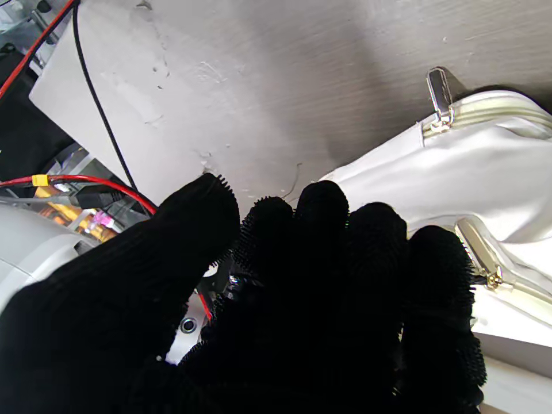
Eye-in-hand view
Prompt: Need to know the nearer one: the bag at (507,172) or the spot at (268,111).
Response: the bag at (507,172)

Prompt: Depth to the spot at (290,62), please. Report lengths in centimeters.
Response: 26.9 cm

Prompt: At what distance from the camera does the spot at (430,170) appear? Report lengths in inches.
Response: 8.9 in

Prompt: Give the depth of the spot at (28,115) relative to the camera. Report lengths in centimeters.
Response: 156.6 cm

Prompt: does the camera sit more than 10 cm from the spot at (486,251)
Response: yes

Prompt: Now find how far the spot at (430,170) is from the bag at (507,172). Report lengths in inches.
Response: 1.8 in

